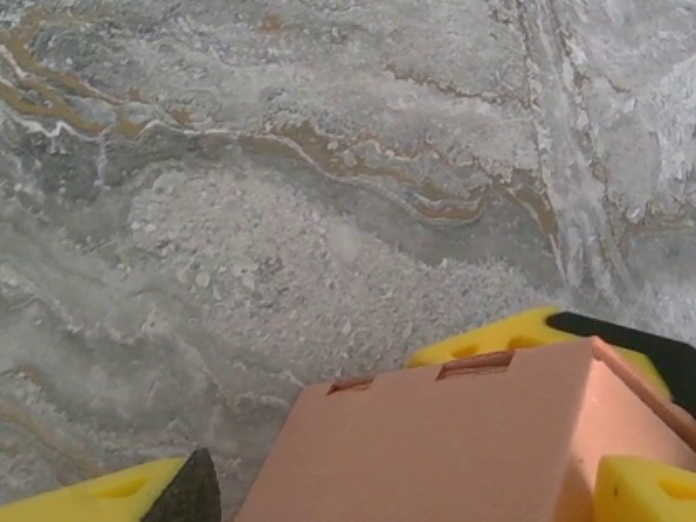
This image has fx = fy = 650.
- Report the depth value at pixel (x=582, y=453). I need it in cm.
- 9.7 cm
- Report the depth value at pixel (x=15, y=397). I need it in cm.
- 14.8 cm
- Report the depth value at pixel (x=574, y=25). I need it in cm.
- 30.3 cm
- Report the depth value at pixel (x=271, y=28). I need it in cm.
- 20.8 cm
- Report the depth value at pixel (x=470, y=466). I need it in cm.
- 11.1 cm
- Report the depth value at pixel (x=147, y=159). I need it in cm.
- 17.7 cm
